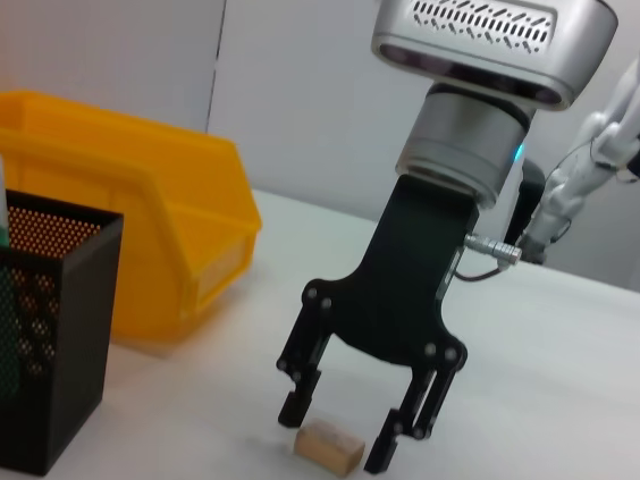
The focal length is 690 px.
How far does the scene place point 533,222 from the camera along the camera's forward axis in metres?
2.034

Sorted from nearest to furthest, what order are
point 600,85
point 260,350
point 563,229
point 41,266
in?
point 41,266, point 260,350, point 563,229, point 600,85

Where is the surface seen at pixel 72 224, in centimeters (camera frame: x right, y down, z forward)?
(-12.6, -0.8, 35.2)

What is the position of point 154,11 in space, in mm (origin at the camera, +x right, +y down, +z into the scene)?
(-171, -237, 720)

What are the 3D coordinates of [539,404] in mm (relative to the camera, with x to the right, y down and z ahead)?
(152, 114, 486)

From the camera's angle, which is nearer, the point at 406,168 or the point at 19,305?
the point at 19,305

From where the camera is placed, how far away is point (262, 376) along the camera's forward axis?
44.4cm

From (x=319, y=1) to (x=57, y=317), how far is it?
0.644m

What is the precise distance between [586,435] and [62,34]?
1.689ft

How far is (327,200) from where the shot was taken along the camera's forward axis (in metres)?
0.908

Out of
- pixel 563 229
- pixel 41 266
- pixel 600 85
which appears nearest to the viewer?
pixel 41 266

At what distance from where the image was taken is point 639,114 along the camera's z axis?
180.1 cm

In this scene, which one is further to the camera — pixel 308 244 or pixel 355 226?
pixel 355 226

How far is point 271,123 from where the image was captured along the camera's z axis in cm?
89.4

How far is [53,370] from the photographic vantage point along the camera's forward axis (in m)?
0.299

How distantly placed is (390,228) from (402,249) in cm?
1.2

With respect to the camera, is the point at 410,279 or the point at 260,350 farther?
the point at 260,350

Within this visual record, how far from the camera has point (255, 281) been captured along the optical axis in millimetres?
596

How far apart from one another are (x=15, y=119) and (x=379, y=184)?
1.521 feet

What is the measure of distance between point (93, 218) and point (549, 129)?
2363mm

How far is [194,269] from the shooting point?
42.7 cm

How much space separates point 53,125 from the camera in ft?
1.819

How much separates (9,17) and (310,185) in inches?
17.70
